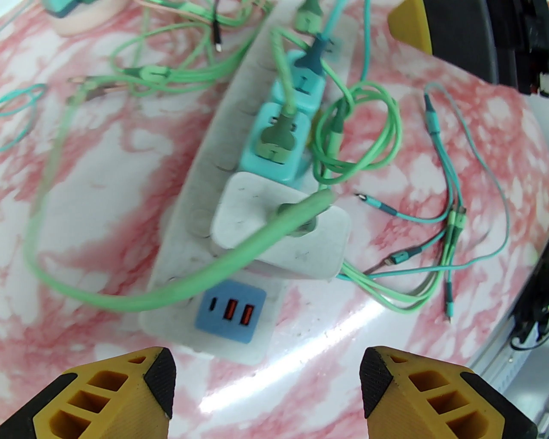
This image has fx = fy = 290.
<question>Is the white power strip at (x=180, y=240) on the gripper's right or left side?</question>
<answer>For the white power strip at (x=180, y=240), it's left.</answer>
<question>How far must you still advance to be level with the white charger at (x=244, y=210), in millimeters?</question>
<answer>Still 39 millimeters.</answer>
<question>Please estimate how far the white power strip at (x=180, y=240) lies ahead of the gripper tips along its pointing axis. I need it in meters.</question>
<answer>Around 0.077 meters to go.</answer>
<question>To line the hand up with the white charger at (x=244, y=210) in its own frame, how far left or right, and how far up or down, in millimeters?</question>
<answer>The gripper should go 1 millimeter left and 36 millimeters up.</answer>
